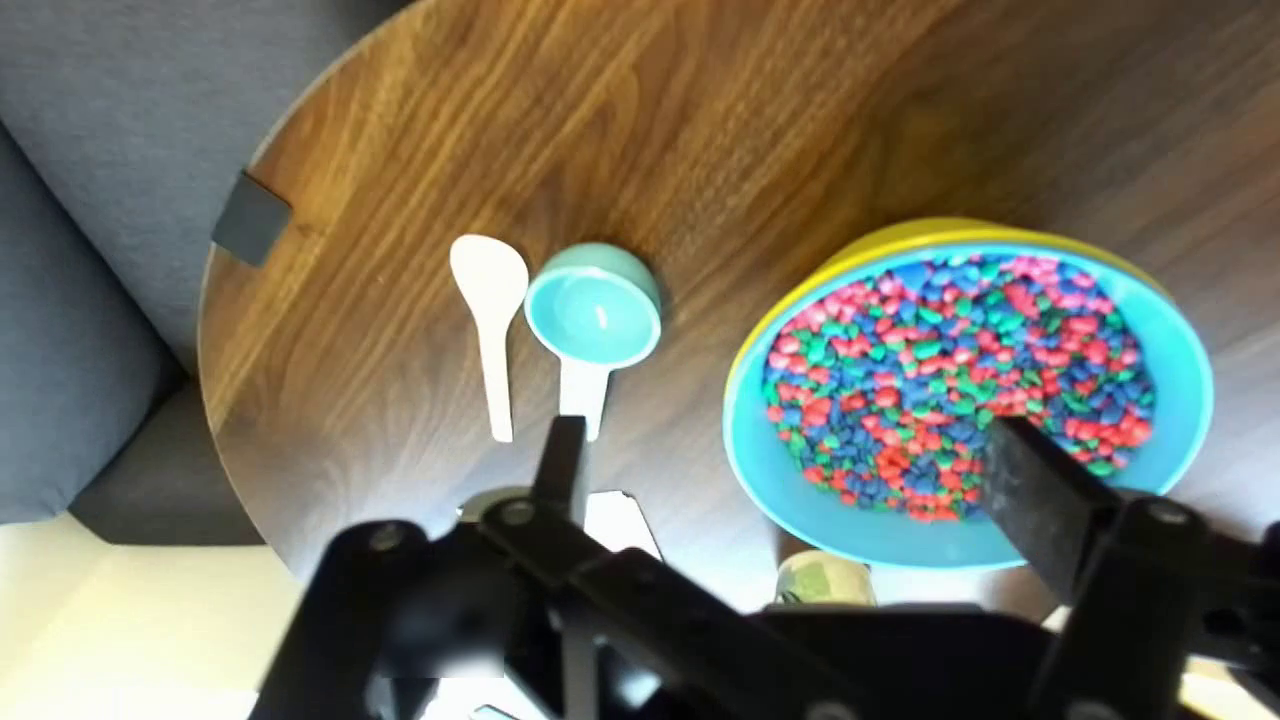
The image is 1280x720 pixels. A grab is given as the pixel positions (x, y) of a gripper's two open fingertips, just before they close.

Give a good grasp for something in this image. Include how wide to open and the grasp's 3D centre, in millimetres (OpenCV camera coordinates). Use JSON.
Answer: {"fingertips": [[521, 304], [682, 332]], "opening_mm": 80, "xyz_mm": [-21, -22, 359]}

